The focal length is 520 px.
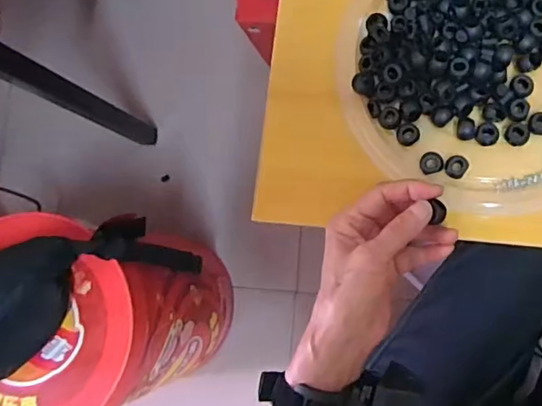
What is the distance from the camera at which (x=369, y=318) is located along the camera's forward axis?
338mm

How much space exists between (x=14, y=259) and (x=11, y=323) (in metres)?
0.06

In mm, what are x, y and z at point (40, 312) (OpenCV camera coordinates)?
(-233, 113, 592)

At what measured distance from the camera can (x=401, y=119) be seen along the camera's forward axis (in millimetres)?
389

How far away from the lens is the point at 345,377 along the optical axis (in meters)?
0.34

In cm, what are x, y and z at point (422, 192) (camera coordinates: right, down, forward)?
(10.5, -0.7, 34.8)

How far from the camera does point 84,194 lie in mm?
1049

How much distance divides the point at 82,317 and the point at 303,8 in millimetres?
423

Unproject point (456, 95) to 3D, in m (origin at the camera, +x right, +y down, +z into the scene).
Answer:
(0.140, -0.081, 0.376)

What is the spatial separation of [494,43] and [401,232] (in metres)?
0.17

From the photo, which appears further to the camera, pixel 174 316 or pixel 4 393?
pixel 174 316

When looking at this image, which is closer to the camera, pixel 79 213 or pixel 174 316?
pixel 174 316

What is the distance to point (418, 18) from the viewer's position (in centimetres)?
38.5

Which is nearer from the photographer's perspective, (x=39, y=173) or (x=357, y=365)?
(x=357, y=365)

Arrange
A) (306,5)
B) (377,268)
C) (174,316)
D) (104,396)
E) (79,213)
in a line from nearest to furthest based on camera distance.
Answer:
(377,268), (306,5), (104,396), (174,316), (79,213)

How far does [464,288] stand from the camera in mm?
409

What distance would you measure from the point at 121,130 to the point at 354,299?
0.72 m

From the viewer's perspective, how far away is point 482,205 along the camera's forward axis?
374mm

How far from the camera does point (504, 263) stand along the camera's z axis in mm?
403

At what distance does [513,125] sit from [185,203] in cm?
68.8

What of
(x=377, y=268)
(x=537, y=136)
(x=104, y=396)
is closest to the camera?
(x=377, y=268)

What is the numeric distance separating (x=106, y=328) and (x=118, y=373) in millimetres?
51

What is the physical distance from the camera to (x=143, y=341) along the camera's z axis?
0.63 meters
